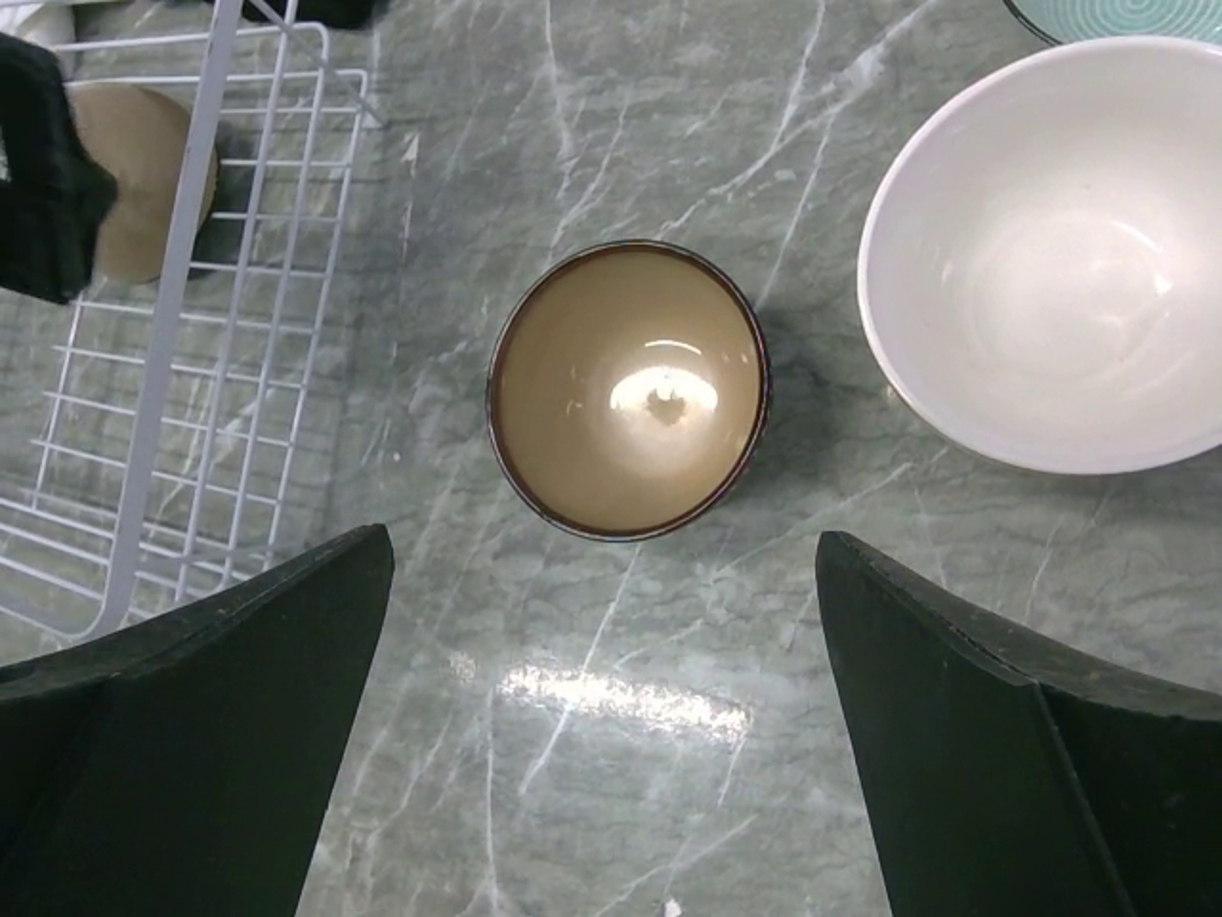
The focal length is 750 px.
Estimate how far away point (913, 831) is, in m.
0.099
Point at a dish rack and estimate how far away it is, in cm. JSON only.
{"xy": [121, 545], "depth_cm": 29.0}
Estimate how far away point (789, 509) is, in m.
0.308
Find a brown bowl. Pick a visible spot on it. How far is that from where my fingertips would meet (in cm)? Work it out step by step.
Where the fingertips would meet: pixel (598, 548), depth ≈ 14.9 cm
Brown bowl: pixel (631, 386), depth ≈ 33.7 cm
Forward = object depth − fingertip depth = 33.7 − 14.9 = 18.8 cm
Right of the fingertips ≈ 0.8 cm
Down from the fingertips ≈ -4.9 cm
Straight-line distance = √(forward² + right² + down²) = √(18.8² + 0.8² + (-4.9)²) = 19.4 cm
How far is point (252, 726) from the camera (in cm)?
9.8
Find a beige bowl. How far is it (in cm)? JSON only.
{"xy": [134, 128], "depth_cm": 38.8}
